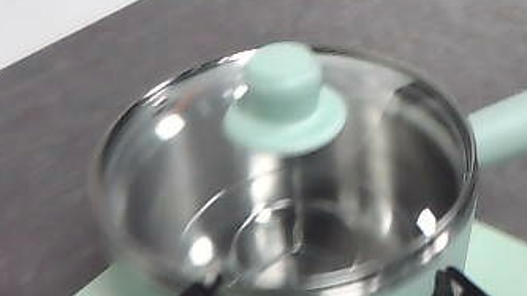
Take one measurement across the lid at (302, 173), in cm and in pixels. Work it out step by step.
Physical span ≈ 15.8 cm
Endpoints: (94, 169), (472, 178)
Apparent span = sqrt((472 - 94)^2 + (178 - 169)^2) = 378 px
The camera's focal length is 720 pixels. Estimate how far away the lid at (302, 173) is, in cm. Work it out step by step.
Depth = focal length * physical span / apparent span = 720 * 15.8 / 378 = 30.1 cm
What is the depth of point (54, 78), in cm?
62.7
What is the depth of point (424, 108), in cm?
34.0
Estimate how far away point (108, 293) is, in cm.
35.1
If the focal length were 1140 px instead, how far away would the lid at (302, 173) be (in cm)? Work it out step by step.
Depth = focal length * physical span / apparent span = 1140 * 15.8 / 378 = 47.7 cm
